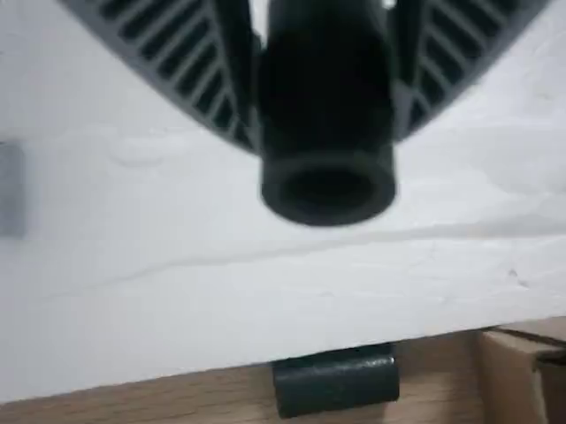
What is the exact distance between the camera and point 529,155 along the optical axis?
0.654 ft

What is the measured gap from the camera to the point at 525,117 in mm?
199

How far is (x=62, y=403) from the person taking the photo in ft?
0.932

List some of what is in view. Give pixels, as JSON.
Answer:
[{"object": "short black tube sleeve", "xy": [327, 168]}]

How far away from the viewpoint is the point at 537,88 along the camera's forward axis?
19.7 centimetres

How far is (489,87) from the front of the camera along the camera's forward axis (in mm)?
202

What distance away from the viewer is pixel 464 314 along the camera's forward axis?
0.211 meters

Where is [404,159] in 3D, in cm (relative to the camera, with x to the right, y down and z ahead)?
(6.8, -2.5, 21.6)

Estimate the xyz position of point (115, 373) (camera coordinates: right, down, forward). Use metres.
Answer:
(-0.109, 0.112, 0.271)

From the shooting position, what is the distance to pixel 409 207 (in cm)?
21.6

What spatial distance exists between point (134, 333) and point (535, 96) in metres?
0.268

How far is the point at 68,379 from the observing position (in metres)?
0.281
